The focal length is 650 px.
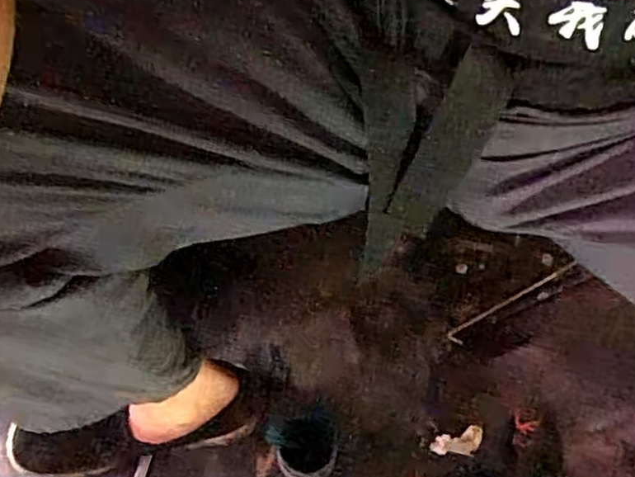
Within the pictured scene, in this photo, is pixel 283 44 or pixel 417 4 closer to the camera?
pixel 417 4

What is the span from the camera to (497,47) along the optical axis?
0.316 meters

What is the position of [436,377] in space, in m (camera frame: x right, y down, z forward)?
(0.131, 0.155, 0.719)

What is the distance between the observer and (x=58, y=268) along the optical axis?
34.3 centimetres

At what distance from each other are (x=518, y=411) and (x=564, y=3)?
1.658 feet

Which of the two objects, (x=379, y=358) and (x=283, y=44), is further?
(x=379, y=358)

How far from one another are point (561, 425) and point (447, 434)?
4.75 inches

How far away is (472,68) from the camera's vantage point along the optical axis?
0.326 m

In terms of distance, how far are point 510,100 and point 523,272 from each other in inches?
18.14

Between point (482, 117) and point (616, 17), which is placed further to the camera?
point (482, 117)

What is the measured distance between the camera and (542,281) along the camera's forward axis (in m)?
0.756

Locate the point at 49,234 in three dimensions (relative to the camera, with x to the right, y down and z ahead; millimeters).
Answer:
(-136, -2, 325)

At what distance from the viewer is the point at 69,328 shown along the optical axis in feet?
1.252

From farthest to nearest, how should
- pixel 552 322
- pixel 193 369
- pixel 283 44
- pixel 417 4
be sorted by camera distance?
pixel 552 322 > pixel 193 369 > pixel 283 44 > pixel 417 4

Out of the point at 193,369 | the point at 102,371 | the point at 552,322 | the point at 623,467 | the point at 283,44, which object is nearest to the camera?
the point at 283,44

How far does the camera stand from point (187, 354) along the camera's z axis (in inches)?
21.07

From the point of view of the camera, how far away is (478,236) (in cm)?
77.2

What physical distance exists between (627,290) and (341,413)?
1.164 ft

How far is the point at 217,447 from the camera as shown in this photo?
67.1cm

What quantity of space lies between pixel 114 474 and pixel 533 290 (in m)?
0.504

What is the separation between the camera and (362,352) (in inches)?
28.40

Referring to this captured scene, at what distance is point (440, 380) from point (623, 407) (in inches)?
7.46

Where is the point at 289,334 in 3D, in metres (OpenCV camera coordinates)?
(-0.033, 0.108, 0.723)
